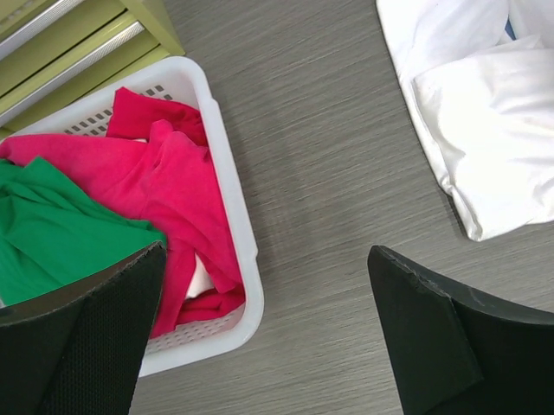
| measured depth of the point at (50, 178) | 32.2 cm |
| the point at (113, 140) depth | 34.2 cm |
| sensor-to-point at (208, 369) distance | 35.8 cm |
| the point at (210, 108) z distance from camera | 29.1 cm |
